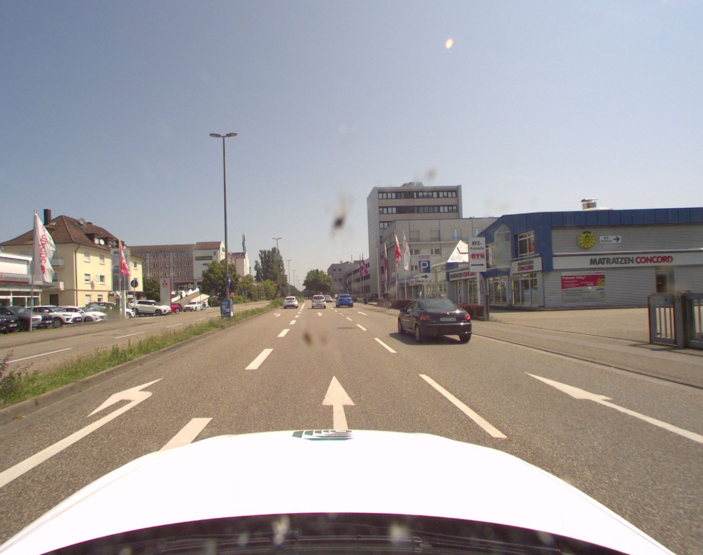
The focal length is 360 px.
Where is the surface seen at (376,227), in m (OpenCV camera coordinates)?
(4.87, -10.66, 81.15)

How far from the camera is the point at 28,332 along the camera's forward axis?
18561 mm

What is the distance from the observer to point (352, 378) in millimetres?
6666

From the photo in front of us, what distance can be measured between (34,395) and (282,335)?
9.33m

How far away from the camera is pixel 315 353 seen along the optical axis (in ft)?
30.6

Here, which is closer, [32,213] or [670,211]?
[32,213]

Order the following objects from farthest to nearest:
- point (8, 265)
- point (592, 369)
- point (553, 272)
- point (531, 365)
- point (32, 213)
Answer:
point (8, 265) > point (553, 272) > point (32, 213) > point (531, 365) > point (592, 369)

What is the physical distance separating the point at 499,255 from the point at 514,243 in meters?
1.42

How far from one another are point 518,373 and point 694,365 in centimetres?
325

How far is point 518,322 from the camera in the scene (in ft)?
54.6

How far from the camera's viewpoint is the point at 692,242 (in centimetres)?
2744

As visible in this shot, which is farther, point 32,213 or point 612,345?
point 32,213

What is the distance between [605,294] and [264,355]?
26.0 metres

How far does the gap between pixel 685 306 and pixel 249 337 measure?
12.4 metres

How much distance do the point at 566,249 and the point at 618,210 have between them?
4319mm

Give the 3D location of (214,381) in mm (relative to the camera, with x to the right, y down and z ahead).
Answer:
(-2515, 1870, 6305)

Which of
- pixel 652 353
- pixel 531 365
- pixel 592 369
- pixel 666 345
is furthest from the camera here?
pixel 666 345

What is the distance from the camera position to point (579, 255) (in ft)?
86.5

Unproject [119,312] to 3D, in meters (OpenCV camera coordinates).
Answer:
(-19.52, 2.92, 28.49)

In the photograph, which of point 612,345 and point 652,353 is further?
point 612,345

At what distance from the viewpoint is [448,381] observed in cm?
645

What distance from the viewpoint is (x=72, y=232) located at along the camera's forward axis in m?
45.7

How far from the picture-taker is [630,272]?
26.8 m
